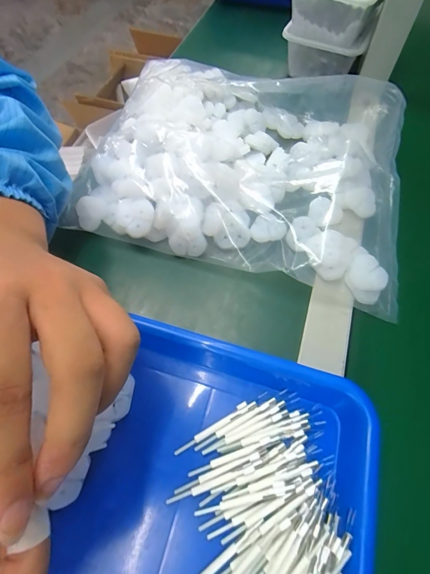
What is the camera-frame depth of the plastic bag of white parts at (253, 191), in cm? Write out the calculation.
Edges: (87, 130), (398, 220)
Actual size across the view ≈ 37.4 cm
Size in the image = sqrt((398 - 87)^2 + (220 - 130)^2) = 324 px
Focal length ≈ 320 px
Distance from the camera = focal length * actual size / size in the image = 320 * 37.4 / 324 = 36.9 cm
